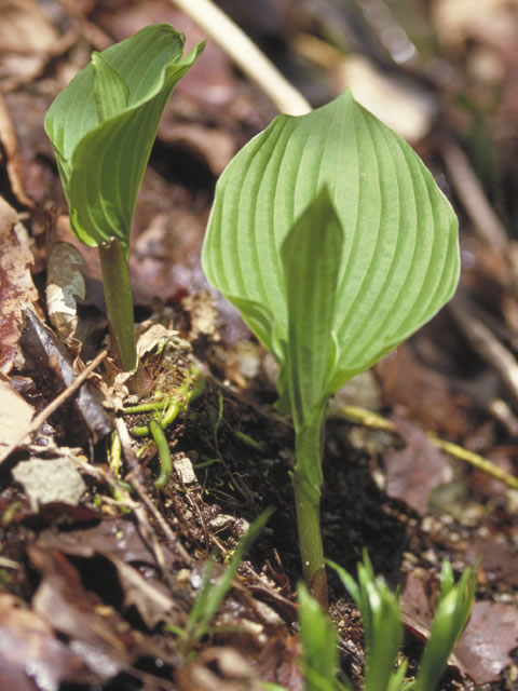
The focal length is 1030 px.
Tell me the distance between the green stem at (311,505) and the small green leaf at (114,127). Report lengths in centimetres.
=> 10.5 centimetres
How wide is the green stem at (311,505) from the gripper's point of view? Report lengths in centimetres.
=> 0.6 centimetres
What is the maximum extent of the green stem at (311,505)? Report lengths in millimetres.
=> 49 millimetres
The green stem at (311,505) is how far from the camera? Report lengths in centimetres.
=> 26.1 centimetres
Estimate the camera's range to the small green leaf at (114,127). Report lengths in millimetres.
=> 238 millimetres
